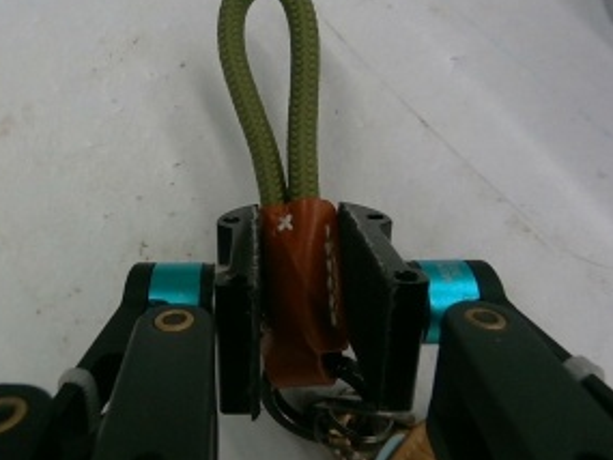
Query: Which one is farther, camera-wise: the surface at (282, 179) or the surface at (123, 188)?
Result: surface at (123, 188)
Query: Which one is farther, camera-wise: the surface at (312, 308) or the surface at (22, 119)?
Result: surface at (22, 119)
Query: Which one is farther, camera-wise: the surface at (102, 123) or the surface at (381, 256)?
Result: surface at (102, 123)
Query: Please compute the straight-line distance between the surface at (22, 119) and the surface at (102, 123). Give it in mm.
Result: 28
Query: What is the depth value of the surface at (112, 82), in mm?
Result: 147
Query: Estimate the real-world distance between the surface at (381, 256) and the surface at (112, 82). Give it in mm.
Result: 113
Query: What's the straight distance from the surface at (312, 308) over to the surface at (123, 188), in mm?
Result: 75
